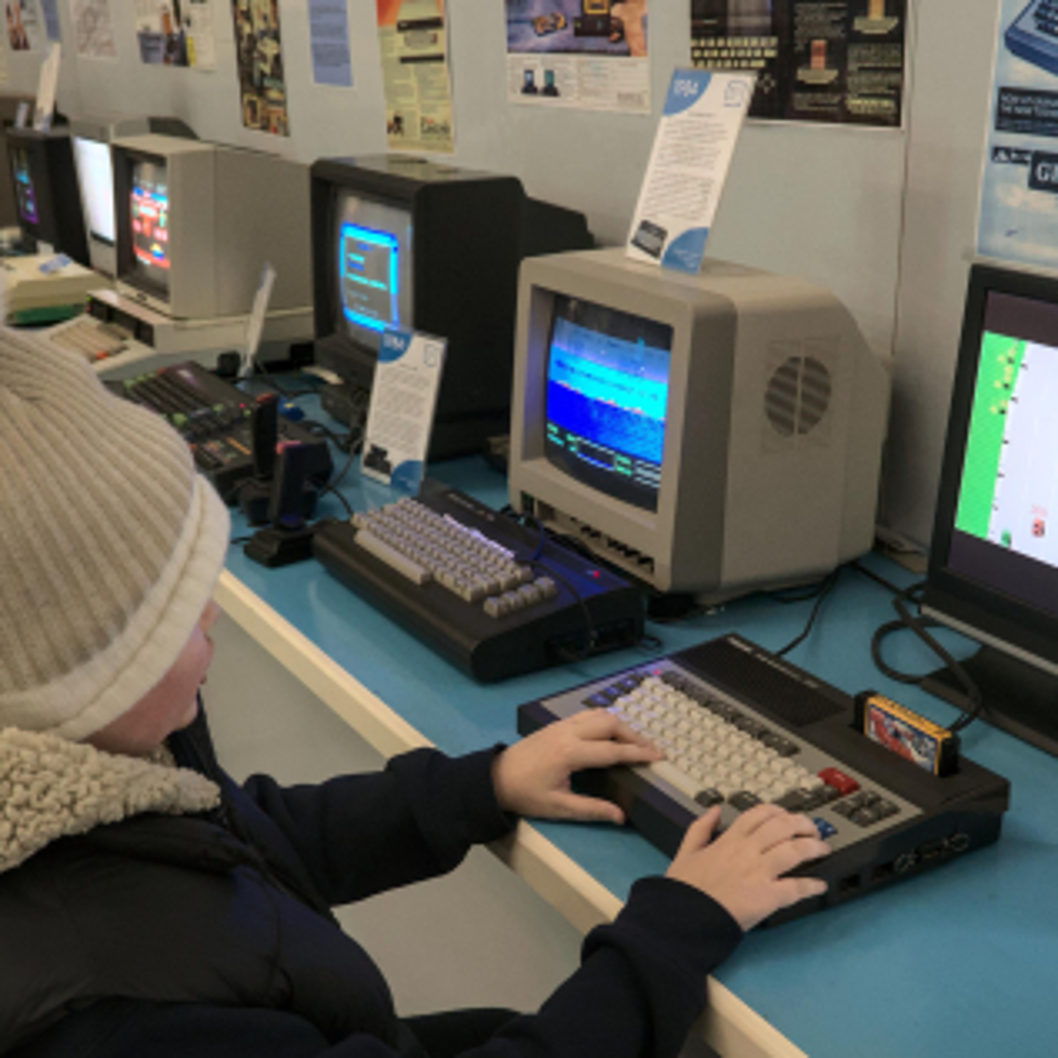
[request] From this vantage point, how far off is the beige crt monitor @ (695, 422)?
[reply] 1738 mm
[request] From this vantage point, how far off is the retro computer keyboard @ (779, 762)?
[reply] 1432 mm
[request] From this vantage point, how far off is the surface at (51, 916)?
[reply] 1076 mm
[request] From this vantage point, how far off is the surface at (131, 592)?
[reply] 1125 mm
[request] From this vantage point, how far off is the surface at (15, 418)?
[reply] 1091 mm
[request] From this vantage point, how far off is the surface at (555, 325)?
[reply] 1957 mm
